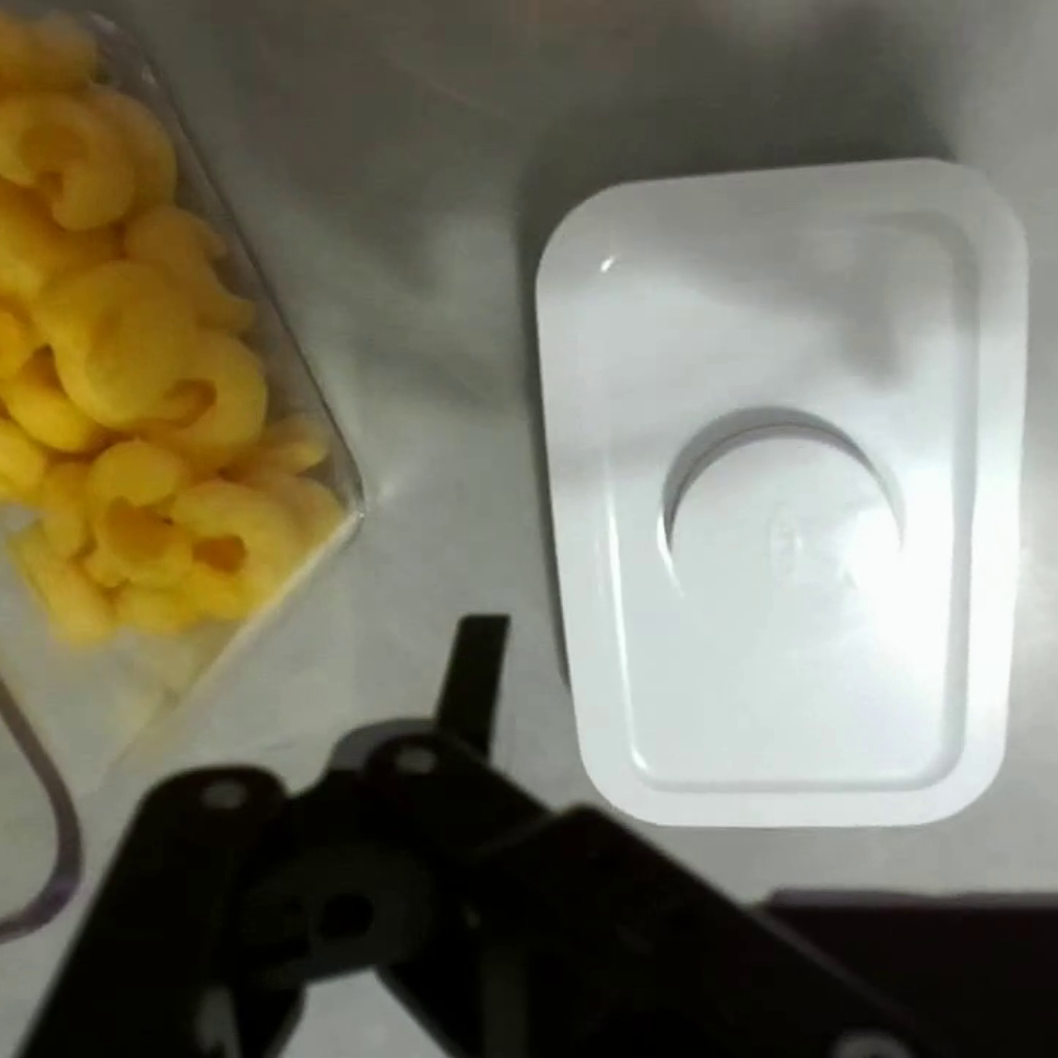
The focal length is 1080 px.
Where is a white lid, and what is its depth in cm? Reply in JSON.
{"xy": [785, 707], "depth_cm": 30.1}
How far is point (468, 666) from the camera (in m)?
0.14
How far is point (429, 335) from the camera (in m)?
0.28
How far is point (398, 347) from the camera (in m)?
0.28
